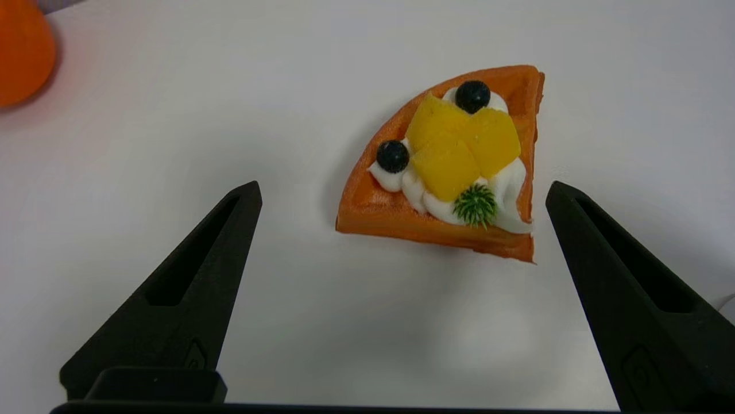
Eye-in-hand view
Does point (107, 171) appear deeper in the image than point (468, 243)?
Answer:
Yes.
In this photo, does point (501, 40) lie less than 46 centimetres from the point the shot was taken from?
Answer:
Yes.
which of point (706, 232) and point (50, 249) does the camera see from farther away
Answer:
That would be point (50, 249).
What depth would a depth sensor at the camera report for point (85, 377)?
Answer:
I'd estimate 6.3 centimetres.
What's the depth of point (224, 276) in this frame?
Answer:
It's 9.6 centimetres away.
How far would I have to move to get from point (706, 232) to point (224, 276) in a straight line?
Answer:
Estimated: 21.1 centimetres.
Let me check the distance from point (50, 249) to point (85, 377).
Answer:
About 20.6 centimetres, straight-line.
